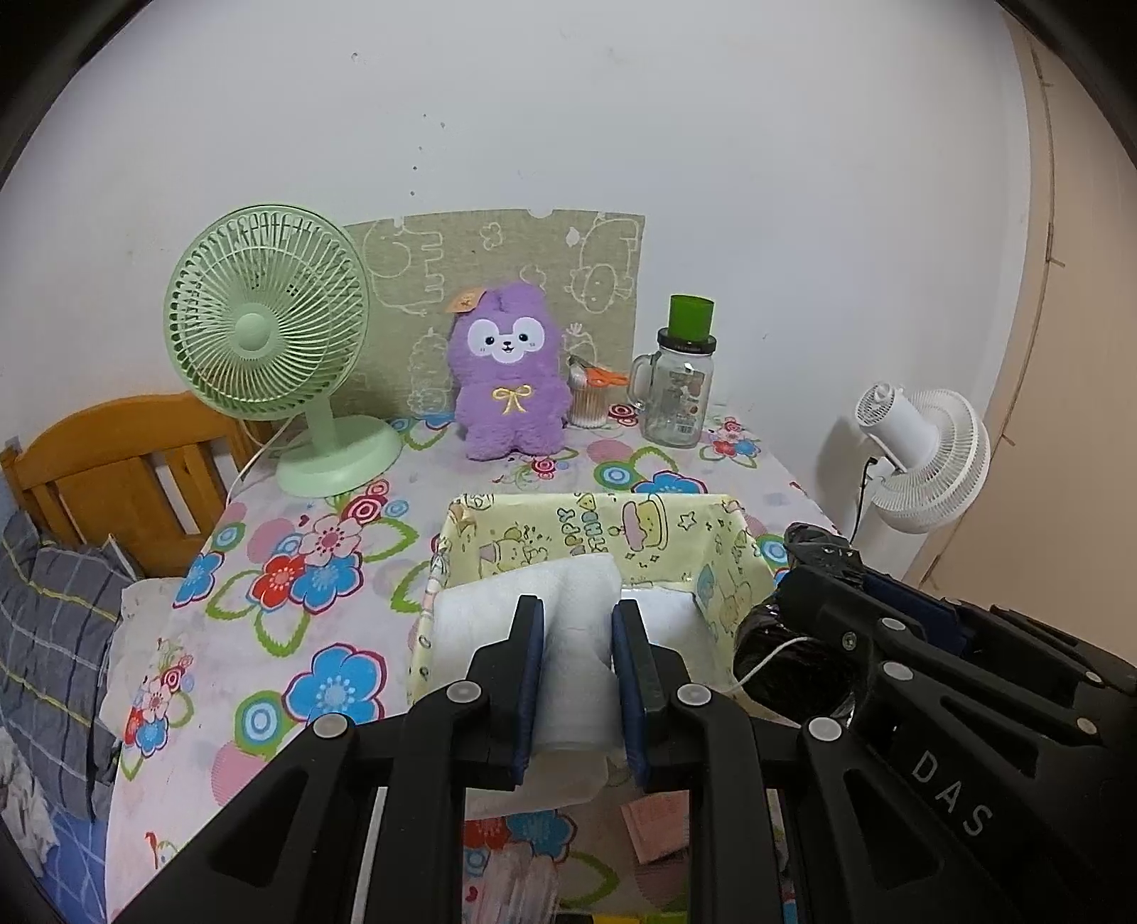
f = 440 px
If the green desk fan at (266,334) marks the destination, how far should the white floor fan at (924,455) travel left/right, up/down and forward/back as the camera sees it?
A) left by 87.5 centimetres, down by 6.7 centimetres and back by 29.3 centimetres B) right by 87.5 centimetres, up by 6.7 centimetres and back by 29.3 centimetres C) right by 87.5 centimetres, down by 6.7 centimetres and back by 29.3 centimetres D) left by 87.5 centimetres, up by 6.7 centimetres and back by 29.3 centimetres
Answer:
D
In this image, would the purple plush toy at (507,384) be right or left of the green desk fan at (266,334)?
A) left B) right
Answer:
B
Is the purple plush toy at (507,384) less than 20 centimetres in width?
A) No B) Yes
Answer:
B
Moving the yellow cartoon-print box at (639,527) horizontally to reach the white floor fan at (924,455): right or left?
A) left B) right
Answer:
B
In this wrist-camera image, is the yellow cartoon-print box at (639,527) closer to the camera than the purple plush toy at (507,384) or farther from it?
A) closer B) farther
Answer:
A
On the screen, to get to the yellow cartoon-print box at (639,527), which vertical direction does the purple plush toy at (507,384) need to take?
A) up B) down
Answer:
B
